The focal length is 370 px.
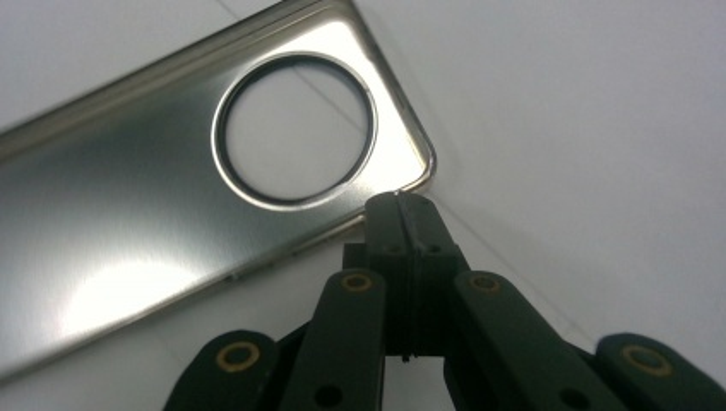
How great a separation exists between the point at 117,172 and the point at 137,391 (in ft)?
0.236

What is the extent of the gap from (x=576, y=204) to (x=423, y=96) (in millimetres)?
60

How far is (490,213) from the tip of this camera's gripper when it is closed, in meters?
0.032

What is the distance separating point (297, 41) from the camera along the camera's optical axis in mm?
135

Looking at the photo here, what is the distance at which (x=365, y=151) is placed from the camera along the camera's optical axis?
124 mm

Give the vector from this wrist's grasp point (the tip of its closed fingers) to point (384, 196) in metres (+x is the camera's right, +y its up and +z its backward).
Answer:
(-0.002, 0.009, -0.005)

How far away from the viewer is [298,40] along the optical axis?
13.5 cm

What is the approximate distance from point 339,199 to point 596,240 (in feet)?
0.262

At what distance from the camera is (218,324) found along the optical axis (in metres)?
0.115

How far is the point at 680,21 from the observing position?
0.413 ft

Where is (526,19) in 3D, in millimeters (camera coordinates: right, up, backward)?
(58, 65, -130)

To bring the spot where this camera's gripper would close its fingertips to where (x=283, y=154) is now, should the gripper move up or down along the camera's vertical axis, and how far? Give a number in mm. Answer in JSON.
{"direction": "up", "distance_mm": 23}

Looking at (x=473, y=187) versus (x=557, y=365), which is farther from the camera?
(x=473, y=187)

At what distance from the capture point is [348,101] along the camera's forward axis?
0.421ft

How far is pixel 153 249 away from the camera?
0.122 metres

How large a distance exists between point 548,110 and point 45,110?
0.586 feet

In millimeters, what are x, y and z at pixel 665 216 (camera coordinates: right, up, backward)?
(92, -4, -112)

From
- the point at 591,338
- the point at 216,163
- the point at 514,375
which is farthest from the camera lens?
the point at 216,163

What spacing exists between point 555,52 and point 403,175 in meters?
0.068

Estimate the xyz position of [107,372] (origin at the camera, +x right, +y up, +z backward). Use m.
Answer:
(-0.079, -0.052, -0.114)

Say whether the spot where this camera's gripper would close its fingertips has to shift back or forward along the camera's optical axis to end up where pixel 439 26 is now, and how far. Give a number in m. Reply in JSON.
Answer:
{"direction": "forward", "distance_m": 0.020}

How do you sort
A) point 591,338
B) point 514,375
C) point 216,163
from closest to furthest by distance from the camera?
point 514,375, point 591,338, point 216,163

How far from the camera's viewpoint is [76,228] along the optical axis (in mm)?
125

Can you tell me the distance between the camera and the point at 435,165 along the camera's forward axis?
0.121m

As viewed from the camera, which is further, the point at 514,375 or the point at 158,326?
the point at 158,326

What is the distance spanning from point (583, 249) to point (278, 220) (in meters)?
0.095
